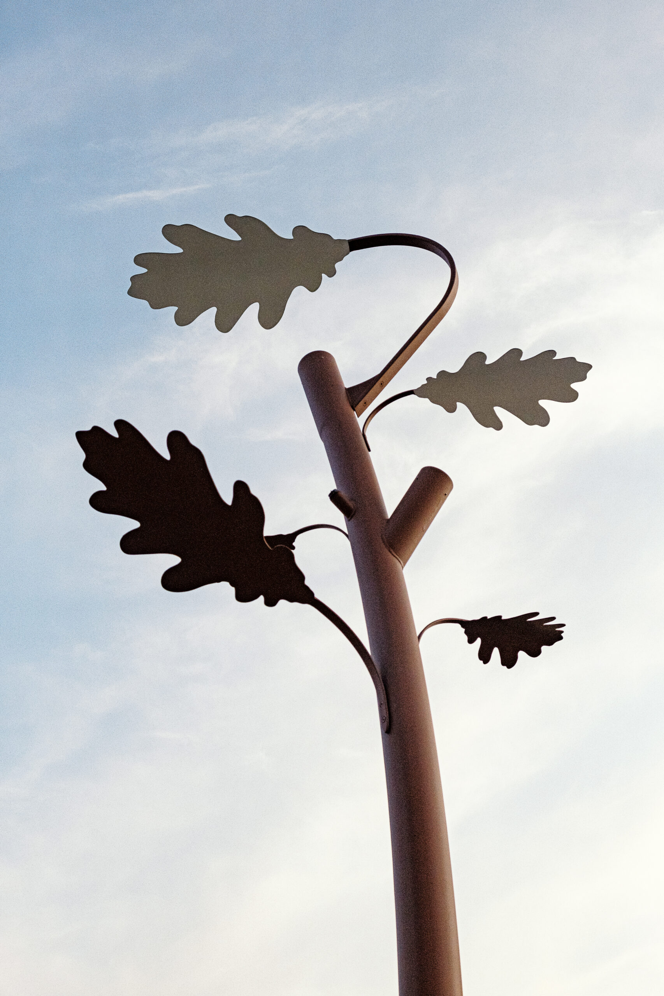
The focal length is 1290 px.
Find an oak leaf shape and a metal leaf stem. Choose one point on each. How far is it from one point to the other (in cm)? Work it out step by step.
Oak leaf shape: at (187, 516), depth ~ 386.7 cm
Metal leaf stem: at (364, 657), depth ~ 414.6 cm
Offset in the image plane ~ 70.4 cm
Depth offset = 414.6 - 386.7 = 27.9 cm
Distance = sqrt(offset in the image plane**2 + depth offset**2) = sqrt(70.4**2 + 27.9**2) = 75.7 cm
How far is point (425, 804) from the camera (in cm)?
393.4
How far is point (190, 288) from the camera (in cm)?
469.1
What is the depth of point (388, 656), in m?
4.156
